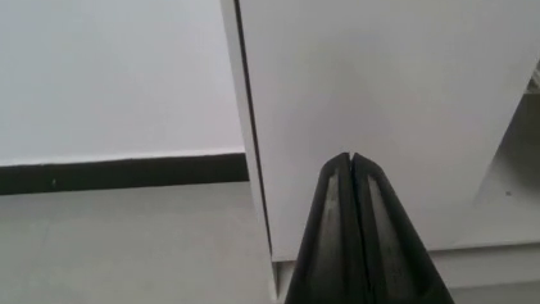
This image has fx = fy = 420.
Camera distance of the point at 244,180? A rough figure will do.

Approximately 76 cm

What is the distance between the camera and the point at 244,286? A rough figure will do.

Approximately 63 cm

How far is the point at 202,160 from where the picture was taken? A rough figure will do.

Approximately 73 cm

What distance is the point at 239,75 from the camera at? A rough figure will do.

Approximately 32 cm

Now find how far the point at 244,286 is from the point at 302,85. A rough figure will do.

Approximately 41 cm

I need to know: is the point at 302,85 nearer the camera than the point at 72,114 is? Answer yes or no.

Yes

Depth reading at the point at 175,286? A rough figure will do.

Approximately 64 cm

